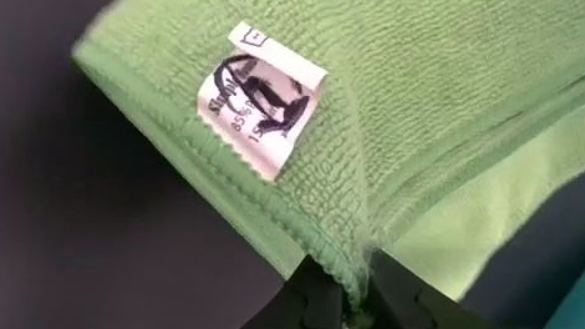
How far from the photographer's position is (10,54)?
0.387ft

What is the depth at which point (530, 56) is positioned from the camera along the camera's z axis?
13.7 centimetres

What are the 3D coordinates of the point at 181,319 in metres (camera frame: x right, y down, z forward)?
(-0.043, 0.060, 0.154)

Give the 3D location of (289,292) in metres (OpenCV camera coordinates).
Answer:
(-0.001, 0.023, 0.071)

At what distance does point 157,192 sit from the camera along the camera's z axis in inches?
5.56

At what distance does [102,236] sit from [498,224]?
188mm

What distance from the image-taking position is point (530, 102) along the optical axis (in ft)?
0.447

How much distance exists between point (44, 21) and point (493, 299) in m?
0.254

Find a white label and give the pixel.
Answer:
[264, 100]

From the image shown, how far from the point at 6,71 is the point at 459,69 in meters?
0.138

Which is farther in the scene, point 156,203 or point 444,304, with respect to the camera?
point 156,203

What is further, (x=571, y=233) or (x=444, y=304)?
(x=571, y=233)

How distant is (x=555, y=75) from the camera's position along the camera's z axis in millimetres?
137

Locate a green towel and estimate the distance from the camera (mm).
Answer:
(344, 273), 80 mm

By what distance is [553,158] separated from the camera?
213mm

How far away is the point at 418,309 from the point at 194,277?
0.355 ft

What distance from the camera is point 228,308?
161mm

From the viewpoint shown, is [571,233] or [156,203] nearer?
[156,203]

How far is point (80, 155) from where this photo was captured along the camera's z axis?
0.425 feet
